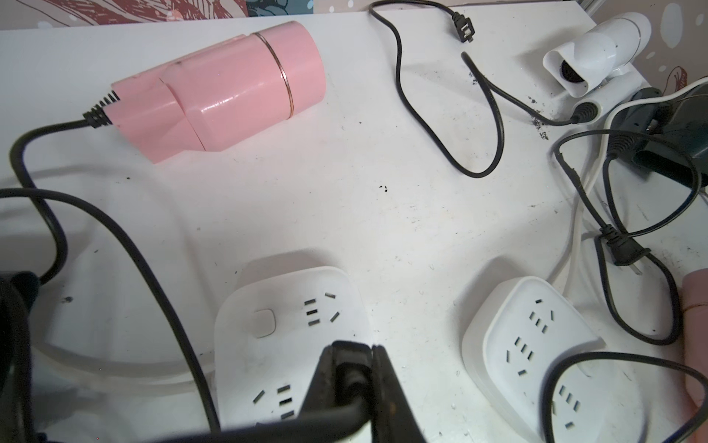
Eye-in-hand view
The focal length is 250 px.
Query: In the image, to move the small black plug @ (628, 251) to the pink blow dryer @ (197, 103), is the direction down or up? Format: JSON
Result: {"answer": "up"}
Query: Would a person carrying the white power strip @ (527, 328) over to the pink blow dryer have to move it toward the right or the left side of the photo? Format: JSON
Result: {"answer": "left"}
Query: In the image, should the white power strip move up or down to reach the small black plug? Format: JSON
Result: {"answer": "up"}
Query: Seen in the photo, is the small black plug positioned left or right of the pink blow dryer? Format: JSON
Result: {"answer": "right"}
